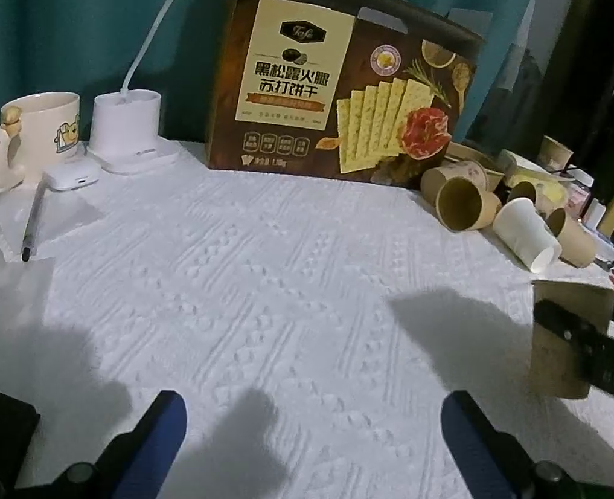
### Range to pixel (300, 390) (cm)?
20.6 cm.

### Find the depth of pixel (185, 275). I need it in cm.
26.4 cm.

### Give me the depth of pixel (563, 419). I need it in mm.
225 mm.

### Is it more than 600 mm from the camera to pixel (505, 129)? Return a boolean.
True

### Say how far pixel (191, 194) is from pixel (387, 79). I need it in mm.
269 mm.

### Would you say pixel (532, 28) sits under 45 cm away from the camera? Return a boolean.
False

